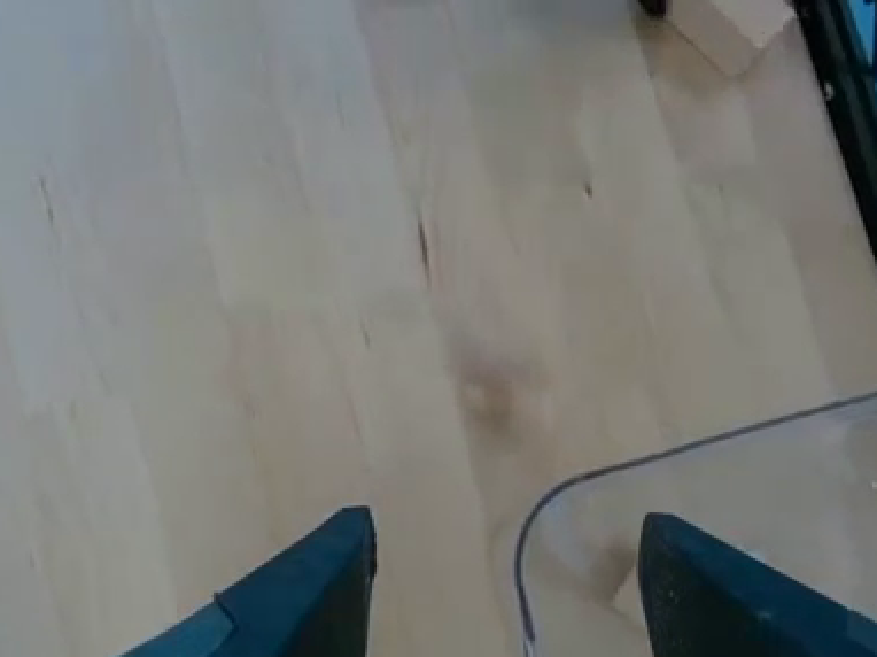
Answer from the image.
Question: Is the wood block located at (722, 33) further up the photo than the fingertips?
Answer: Yes.

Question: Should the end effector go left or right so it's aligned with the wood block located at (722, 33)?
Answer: Right.

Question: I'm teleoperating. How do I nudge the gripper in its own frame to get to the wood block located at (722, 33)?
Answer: 0.134 meters to the right, 0.113 meters up, 0.330 meters forward.

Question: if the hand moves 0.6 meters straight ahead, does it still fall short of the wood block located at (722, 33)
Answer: No.

